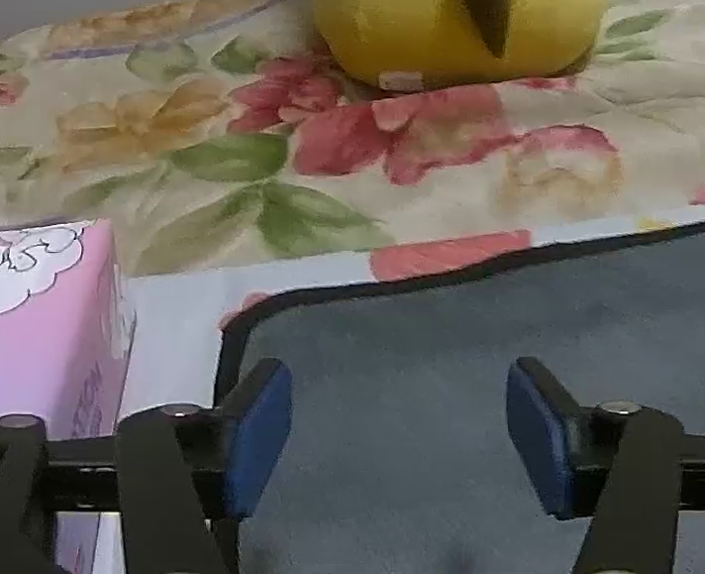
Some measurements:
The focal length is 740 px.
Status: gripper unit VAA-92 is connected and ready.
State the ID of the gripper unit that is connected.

VAA-92

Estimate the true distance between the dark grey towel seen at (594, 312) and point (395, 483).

4.4 inches

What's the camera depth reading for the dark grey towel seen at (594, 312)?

11.0 inches

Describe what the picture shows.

A gripper with two blue-padded fingers is held open over a grey cloth with a black border, with a pink box to the left and a yellow object on floral fabric behind.

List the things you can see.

I can see a gripper, a grey cloth with a black edge, a pink box, floral fabric and a yellow object.

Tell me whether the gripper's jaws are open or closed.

The gripper's jaws are open.

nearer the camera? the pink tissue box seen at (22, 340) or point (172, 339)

the pink tissue box seen at (22, 340)

